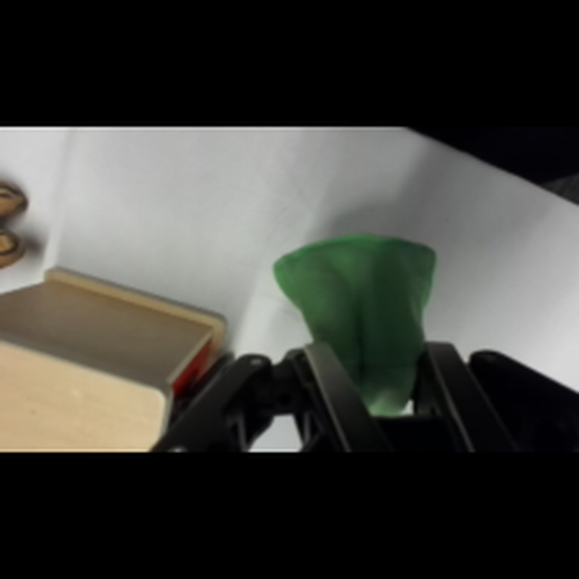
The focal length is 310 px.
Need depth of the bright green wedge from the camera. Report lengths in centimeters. The distance from the camera to the bright green wedge is 12.7 cm.
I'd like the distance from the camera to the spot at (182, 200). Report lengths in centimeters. The z-distance from the camera to the spot at (182, 200) is 23.1 cm.
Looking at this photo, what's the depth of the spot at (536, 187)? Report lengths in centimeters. The camera depth at the spot at (536, 187) is 21.1 cm.
